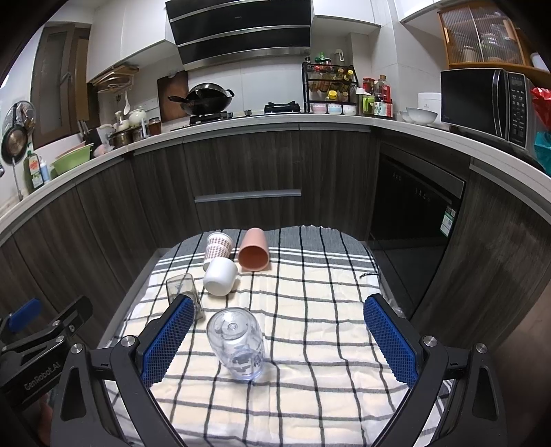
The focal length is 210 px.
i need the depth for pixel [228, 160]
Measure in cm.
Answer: The distance from the camera to pixel [228, 160] is 102.0 cm.
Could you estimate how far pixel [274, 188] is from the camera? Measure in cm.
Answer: The camera is separated from pixel [274, 188] by 110.5 cm.
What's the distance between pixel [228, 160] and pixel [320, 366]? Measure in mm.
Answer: A straight line from pixel [228, 160] to pixel [320, 366] would be 999 mm long.
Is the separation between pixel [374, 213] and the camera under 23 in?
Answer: No
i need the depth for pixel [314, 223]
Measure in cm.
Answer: The distance from the camera to pixel [314, 223] is 121.3 cm.
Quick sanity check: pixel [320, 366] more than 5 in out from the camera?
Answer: Yes
